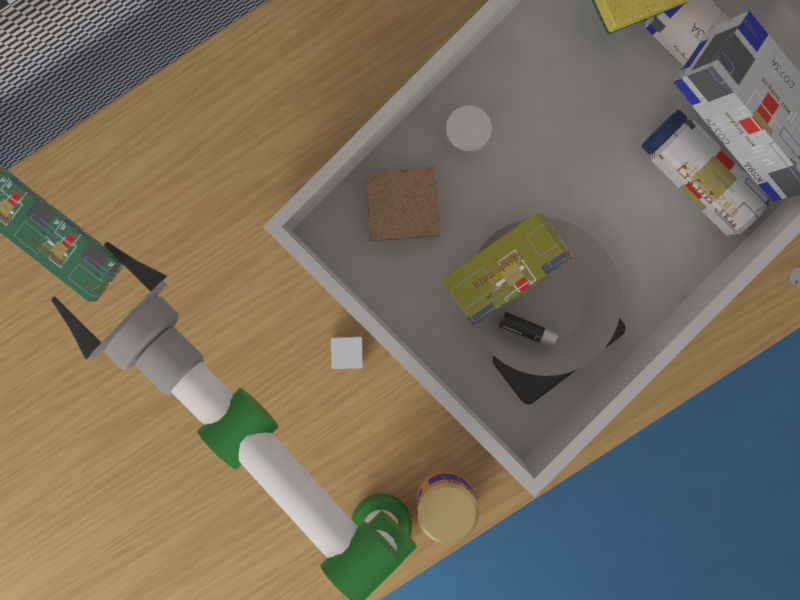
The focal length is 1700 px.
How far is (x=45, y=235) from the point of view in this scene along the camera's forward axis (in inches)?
64.03

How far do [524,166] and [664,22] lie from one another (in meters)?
0.224

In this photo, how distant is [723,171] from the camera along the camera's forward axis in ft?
6.156

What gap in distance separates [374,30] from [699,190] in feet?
1.345

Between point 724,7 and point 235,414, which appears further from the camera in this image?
point 724,7

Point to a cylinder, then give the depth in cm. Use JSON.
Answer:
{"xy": [468, 129], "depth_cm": 189.0}

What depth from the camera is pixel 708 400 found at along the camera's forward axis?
8.891 feet

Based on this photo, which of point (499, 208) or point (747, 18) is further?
point (499, 208)

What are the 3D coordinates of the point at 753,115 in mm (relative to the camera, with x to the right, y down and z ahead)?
(370, -193, 1778)

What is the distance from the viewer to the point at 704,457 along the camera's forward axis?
2711 mm

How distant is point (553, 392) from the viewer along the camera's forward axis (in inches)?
76.48

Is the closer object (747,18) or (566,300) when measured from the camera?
(747,18)

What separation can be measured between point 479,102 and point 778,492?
1070 millimetres

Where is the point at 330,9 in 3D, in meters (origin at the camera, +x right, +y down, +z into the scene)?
(-0.079, -0.331, 1.940)

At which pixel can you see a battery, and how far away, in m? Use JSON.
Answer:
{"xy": [528, 329], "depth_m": 1.890}

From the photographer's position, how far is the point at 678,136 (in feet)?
6.148

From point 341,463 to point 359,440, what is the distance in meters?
0.033

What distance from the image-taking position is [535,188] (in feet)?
6.363

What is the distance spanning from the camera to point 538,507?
2712 mm
